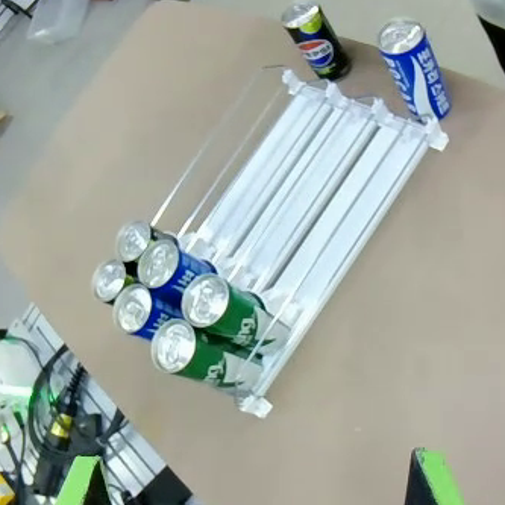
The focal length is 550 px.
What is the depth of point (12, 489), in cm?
92.6
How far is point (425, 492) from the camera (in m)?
0.117
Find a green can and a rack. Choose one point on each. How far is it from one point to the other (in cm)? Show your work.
Green can: pixel (231, 314), depth ≈ 50.9 cm
Rack: pixel (297, 197), depth ≈ 66.2 cm
Gap in the image plane ≈ 15.2 cm
Depth gap = 66.2 - 50.9 = 15.3 cm
Distance = √(gap in the image plane² + depth gap²) = √(15.2² + 15.3²) = 21.6 cm
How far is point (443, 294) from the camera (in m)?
0.545
